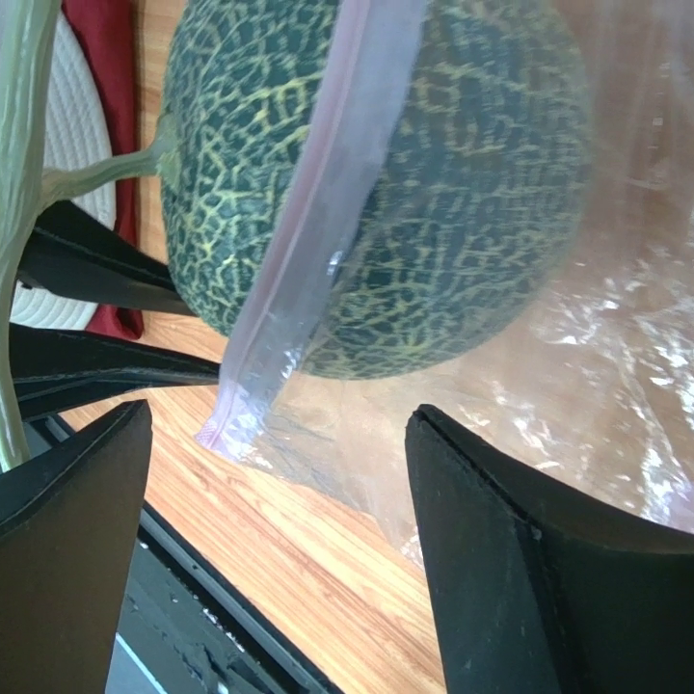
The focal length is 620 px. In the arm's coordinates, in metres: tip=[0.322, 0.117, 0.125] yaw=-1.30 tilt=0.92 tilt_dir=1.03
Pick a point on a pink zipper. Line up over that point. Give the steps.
Pink zipper: at (327, 232)
Going straight down, the gripper lands at: (484, 329)
Offset right in the image ≈ 0.017 m, ignoring height (the point only appears left of the landing spot because of the viewpoint)
Offset up in the image ≈ 0.045 m
Image right, in the arm's axes = (cos(yaw), sin(yaw)) = (cos(-1.30), sin(-1.30)) = (0.267, -0.964)
Image up, in the arm's axes = (-sin(yaw), cos(yaw)) = (0.964, 0.267)
Move = offset right * image right + offset up * image up = 0.017 * (0.267, -0.964) + 0.045 * (0.964, 0.267) = (0.048, -0.004) m
Target = tip + move = (0.322, 0.117) + (0.048, -0.004) = (0.370, 0.113) m
Distance to move = sqrt(0.048^2 + (-0.004)^2) = 0.048 m
Already lined up (within 0.02 m)? 0.048 >= 0.02, so no
